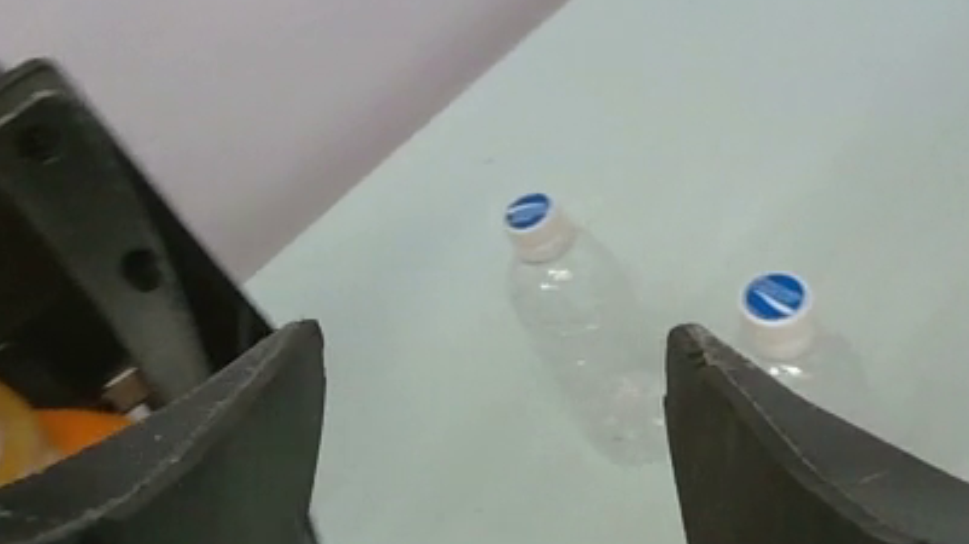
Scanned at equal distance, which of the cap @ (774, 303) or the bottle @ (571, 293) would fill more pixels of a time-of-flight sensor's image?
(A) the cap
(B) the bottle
(B) the bottle
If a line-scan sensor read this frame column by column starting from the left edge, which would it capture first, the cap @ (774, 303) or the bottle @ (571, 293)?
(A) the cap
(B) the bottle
(B) the bottle
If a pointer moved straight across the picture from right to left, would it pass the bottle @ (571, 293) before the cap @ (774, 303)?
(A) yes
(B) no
(B) no
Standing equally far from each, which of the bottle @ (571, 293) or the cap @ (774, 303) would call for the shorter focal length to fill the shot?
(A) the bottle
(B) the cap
(A) the bottle
